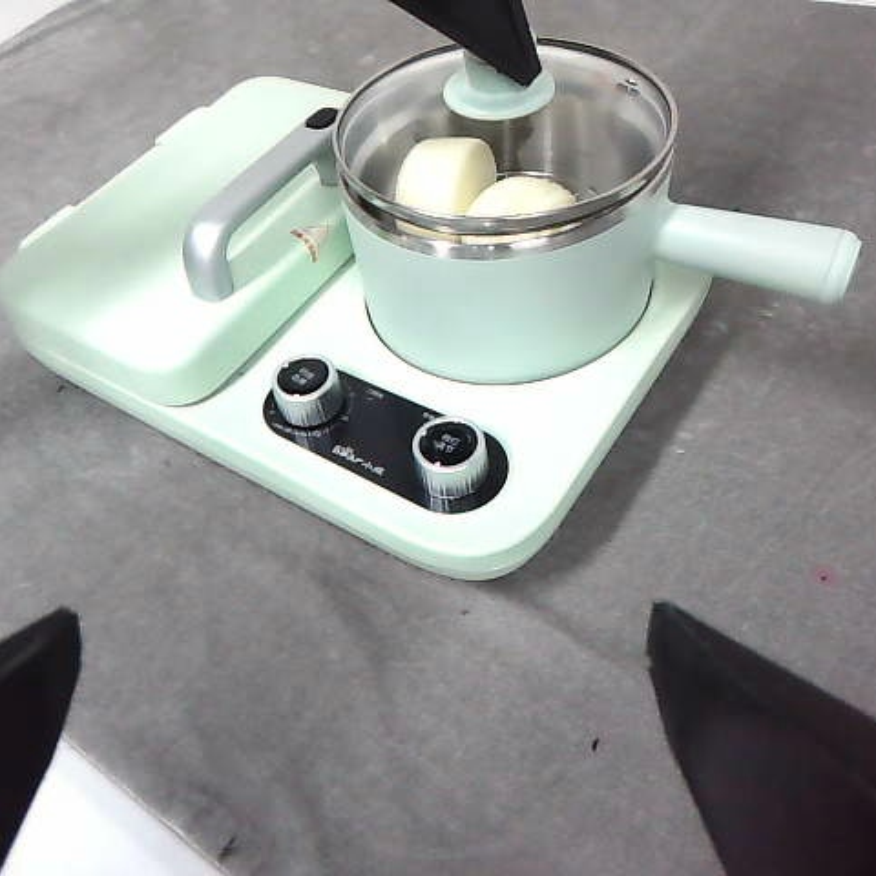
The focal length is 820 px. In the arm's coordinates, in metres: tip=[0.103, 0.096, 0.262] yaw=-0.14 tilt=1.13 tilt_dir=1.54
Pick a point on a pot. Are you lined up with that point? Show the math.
Pot: at (531, 292)
Where the gripper would land if lowered straight down: below the picture
Gap right in the picture ≈ 0.047 m
Gap up in the picture ≈ 0.230 m
Picture right, in the arm's axes = (cos(yaw), sin(yaw)) = (cos(-0.14), sin(-0.14)) = (0.990, -0.140)
Picture up, in the arm's axes = (-sin(yaw), cos(yaw)) = (0.140, 0.990)
Move = gap right · picture right + gap up · picture up = 0.047 · (0.990, -0.140) + 0.230 · (0.140, 0.990) = (0.079, 0.221) m
New position = tip + move = (0.103, 0.096) + (0.079, 0.221) = (0.182, 0.317) m
Length of the move = √(0.079² + 0.221²) = 0.235 m
Lined up (within 0.02 m)? 0.235 ≥ 0.02, so no
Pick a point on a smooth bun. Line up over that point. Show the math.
Smooth bun: at (446, 174)
Where the gripper would land if lowered straight down: below the picture
Gap right in the picture ≈ 0.016 m
Gap up in the picture ≈ 0.306 m
Picture right, in the arm's axes = (cos(yaw), sin(yaw)) = (cos(-0.14), sin(-0.14)) = (0.990, -0.140)
Picture up, in the arm's axes = (-sin(yaw), cos(yaw)) = (0.140, 0.990)
Move = gap right · picture right + gap up · picture up = 0.016 · (0.990, -0.140) + 0.306 · (0.140, 0.990) = (0.059, 0.301) m
New position = tip + move = (0.103, 0.096) + (0.059, 0.301) = (0.162, 0.397) m
Length of the move = √(0.059² + 0.301²) = 0.307 m
Lined up before moving (within 0.02 m)? 0.307 ≥ 0.02, so no
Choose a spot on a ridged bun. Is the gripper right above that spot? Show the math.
Ridged bun: at (521, 196)
Where the gripper would land if lowered straight down: below the picture
Gap right in the picture ≈ 0.050 m
Gap up in the picture ≈ 0.290 m
Picture right, in the arm's axes = (cos(yaw), sin(yaw)) = (cos(-0.14), sin(-0.14)) = (0.990, -0.140)
Picture up, in the arm's axes = (-sin(yaw), cos(yaw)) = (0.140, 0.990)
Move = gap right · picture right + gap up · picture up = 0.050 · (0.990, -0.140) + 0.290 · (0.140, 0.990) = (0.090, 0.280) m
New position = tip + move = (0.103, 0.096) + (0.090, 0.280) = (0.193, 0.376) m
Length of the move = √(0.090² + 0.280²) = 0.294 m
Lined up (within 0.02 m)? 0.294 ≥ 0.02, so no
